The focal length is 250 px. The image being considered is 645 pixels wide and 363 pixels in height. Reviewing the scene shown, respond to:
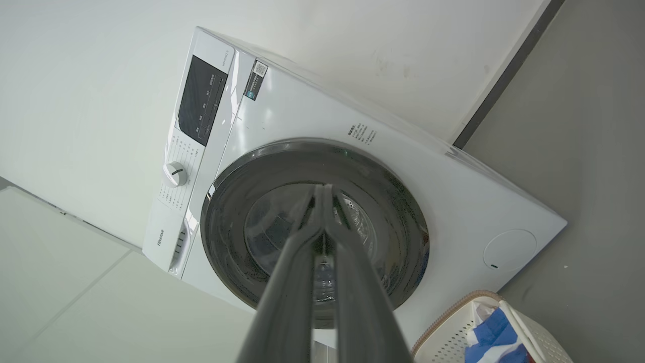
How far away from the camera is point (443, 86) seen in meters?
0.95

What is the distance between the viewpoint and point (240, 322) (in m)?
1.31

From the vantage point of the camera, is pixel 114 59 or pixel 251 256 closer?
pixel 251 256

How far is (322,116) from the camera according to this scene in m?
0.45

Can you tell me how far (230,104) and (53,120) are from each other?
1396mm

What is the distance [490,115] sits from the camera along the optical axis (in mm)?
952

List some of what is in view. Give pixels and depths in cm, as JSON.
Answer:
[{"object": "door", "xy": [393, 226], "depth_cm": 49.0}]

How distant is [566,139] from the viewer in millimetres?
606

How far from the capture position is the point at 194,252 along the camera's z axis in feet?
2.02

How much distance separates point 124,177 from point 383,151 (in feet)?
4.59

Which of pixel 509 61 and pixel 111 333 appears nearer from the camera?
pixel 509 61

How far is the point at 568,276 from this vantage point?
1.551 ft

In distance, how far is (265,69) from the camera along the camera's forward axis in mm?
431

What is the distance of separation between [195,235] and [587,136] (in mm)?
959

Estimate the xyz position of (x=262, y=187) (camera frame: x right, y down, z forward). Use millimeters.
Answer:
(-115, 19, 497)

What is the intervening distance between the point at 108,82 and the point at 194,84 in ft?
3.22

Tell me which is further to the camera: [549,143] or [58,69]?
[58,69]

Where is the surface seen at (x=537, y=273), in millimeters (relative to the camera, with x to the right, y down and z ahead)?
(482, 213, 533)
